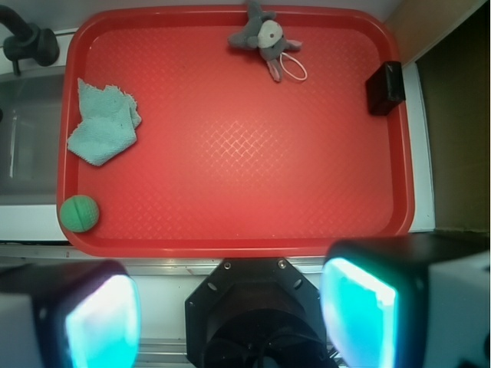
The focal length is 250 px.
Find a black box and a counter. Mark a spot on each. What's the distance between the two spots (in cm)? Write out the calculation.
Black box: pixel (386, 87), depth ≈ 26.5 cm
Counter: pixel (173, 295), depth ≈ 28.4 cm
Difference across the image ≈ 33.0 cm
Depth difference = 28.4 - 26.5 = 1.9 cm
Distance = √(difference across the image² + depth difference²) = √(33.0² + 1.9²) = 33.1 cm
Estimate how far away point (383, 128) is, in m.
0.301
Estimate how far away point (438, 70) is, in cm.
28.8
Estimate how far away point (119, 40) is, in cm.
30.8
